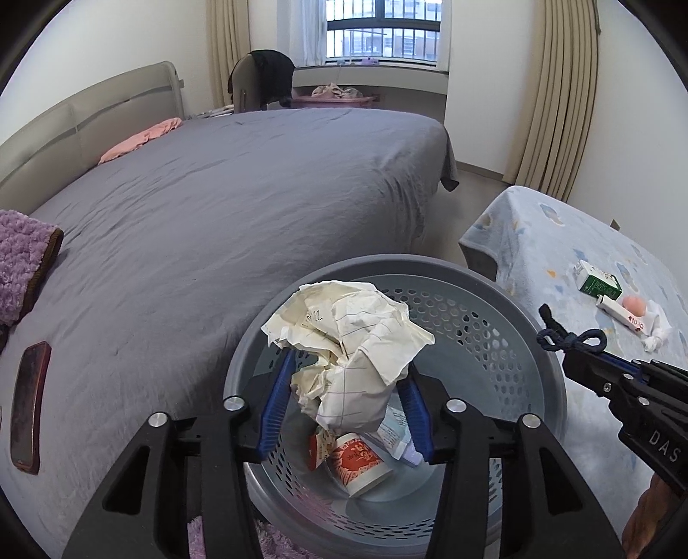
How far is the cup from me, looking through this camera? Give it in cm.

28.8cm

Checking: how far is pixel (x=253, y=88) from my camera right now? Give it in cm.

138.3cm

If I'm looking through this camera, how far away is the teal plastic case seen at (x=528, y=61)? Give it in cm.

Teal plastic case not found

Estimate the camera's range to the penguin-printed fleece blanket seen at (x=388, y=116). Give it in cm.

Penguin-printed fleece blanket not found

Do you have the paper wad in sight? Return a boolean.

True

Give the pixel coordinates of any basket.

(x=494, y=301)

Of the two, pixel (x=287, y=105) and pixel (x=449, y=237), which one is farther back?

Pixel (x=287, y=105)

